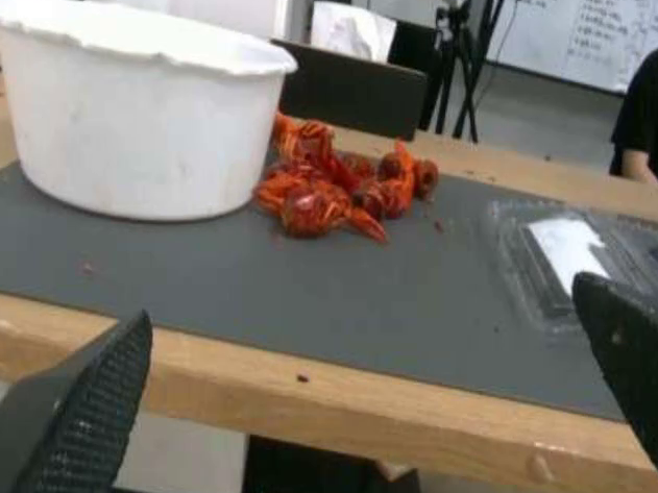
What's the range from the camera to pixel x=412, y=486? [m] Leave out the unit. 1.299
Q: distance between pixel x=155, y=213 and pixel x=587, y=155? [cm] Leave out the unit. 329.0
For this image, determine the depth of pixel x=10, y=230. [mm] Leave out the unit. 308
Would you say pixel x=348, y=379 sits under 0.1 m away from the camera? Nope
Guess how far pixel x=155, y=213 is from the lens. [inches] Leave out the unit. 13.8
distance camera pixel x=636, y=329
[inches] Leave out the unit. 3.8
